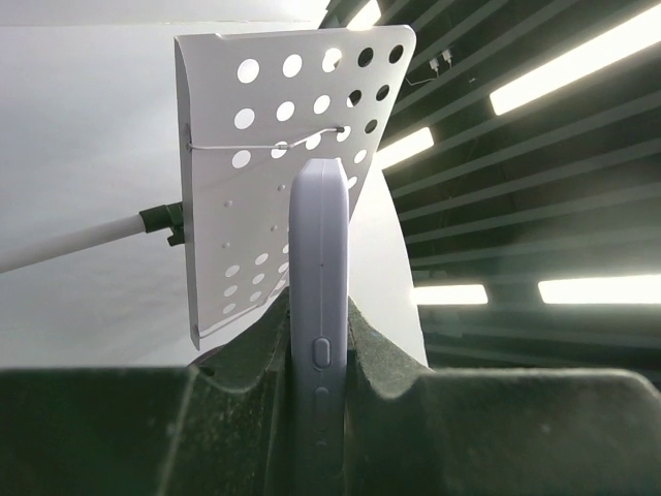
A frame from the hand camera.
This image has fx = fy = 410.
Operator: Is the distance from the camera to point 127,285 smaller than the distance from the camera to point 588,110? Yes or no?
Robot: Yes.
Operator: Do you think point 122,107 or point 373,313 is closer to the camera?
Robot: point 122,107
Operator: Out of point 103,119 and point 387,428, which one is the farther away?
Robot: point 103,119
Operator: What's the straight distance from point 523,126 over to point 103,119, in cm?
Robot: 190.5
